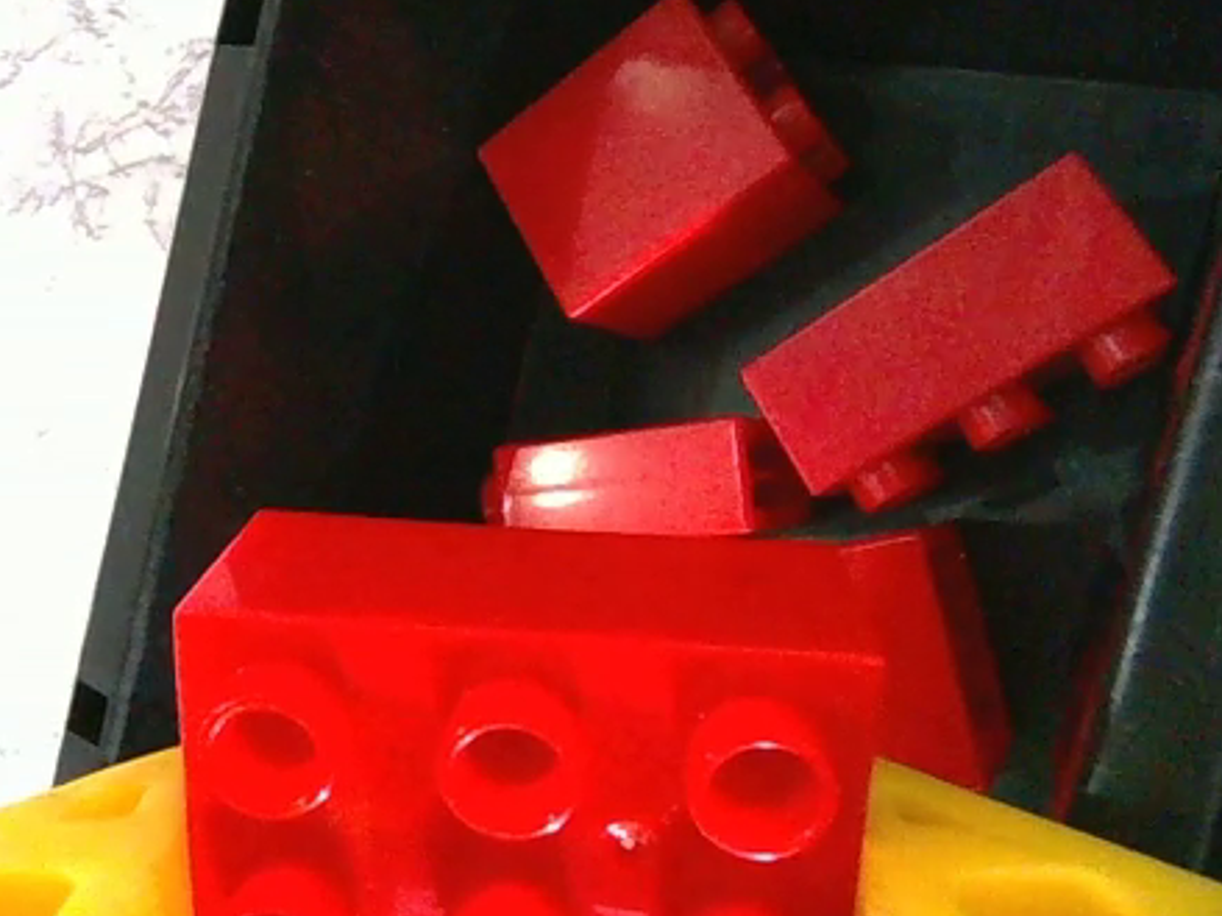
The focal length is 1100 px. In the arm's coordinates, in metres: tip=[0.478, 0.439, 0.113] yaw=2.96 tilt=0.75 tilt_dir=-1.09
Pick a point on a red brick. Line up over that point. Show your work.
Red brick: at (521, 819)
Where the gripper would land: (515, 816)
Gap right in the picture ~ 0.013 m
Gap up in the picture ~ 0.006 m
Picture right, in the arm's axes = (cos(yaw), sin(yaw)) = (cos(2.96), sin(2.96)) = (-0.984, 0.181)
Picture up, in the arm's axes = (-sin(yaw), cos(yaw)) = (-0.181, -0.984)
Move = gap right * picture right + gap up * picture up = 0.013 * (-0.984, 0.181) + 0.006 * (-0.181, -0.984) = (-0.014, -0.004) m
Goal = tip + move = (0.478, 0.439) + (-0.014, -0.004) = (0.464, 0.435) m
Length of the move = sqrt((-0.014)**2 + (-0.004)**2) = 0.015 m
Lined up already (within 0.02 m)? 0.015 < 0.02, so yes
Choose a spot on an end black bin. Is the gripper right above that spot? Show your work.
End black bin: at (176, 413)
Where the gripper would land: (515, 816)
Gap right in the picture ~ -0.054 m
Gap up in the picture ~ 0.039 m
Picture right, in the arm's axes = (cos(yaw), sin(yaw)) = (cos(2.96), sin(2.96)) = (-0.984, 0.181)
Picture up, in the arm's axes = (-sin(yaw), cos(yaw)) = (-0.181, -0.984)
Move = gap right * picture right + gap up * picture up = -0.054 * (-0.984, 0.181) + 0.039 * (-0.181, -0.984) = (0.046, -0.048) m
Goal = tip + move = (0.478, 0.439) + (0.046, -0.048) = (0.524, 0.391) m
Length of the move = sqrt(0.046**2 + (-0.048)**2) = 0.066 m
Lined up (within 0.02 m)? 0.066 >= 0.02, so no
